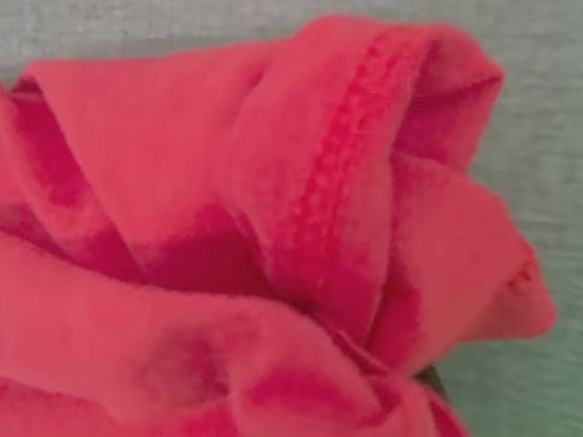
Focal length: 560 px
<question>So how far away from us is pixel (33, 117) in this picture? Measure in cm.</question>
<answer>16.0 centimeters.</answer>
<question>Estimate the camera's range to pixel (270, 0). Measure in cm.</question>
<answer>13.3 centimeters.</answer>
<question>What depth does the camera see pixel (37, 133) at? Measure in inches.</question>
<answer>6.3 inches.</answer>
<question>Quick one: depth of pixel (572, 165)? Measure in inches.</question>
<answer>4.0 inches.</answer>
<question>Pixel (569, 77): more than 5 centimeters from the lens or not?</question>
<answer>Yes.</answer>
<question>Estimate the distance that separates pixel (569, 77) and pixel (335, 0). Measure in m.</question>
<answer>0.053 meters.</answer>
